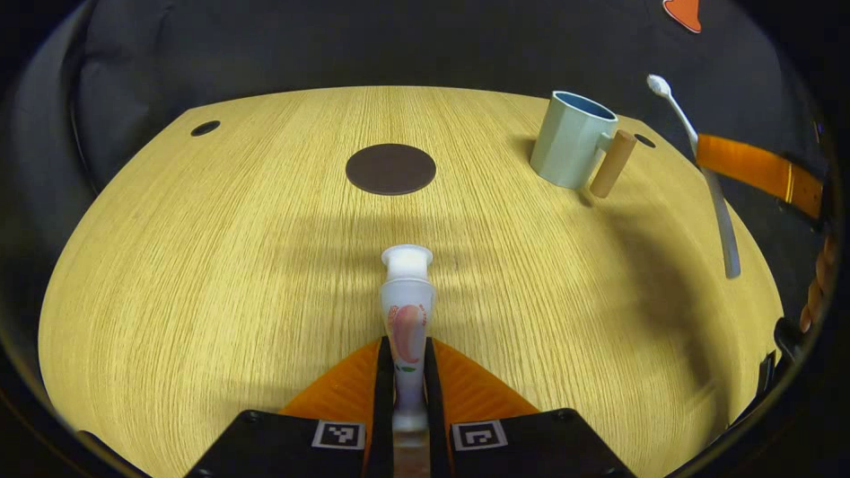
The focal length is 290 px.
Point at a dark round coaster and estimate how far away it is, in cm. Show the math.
Position in the image: (390, 169)
Endpoints: (345, 169), (435, 169)
Apparent span = 435 - 345 = 90 px
Actual span ≈ 9.4 cm
Distance = focal length · actual span / apparent span = 290 · 9.4 / 90 = 30.3 cm
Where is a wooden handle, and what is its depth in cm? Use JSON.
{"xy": [611, 163], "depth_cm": 23.7}
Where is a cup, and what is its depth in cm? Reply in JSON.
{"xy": [571, 139], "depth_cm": 25.4}
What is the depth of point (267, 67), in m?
0.426
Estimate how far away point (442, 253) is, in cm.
22.1
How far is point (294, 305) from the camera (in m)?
0.185
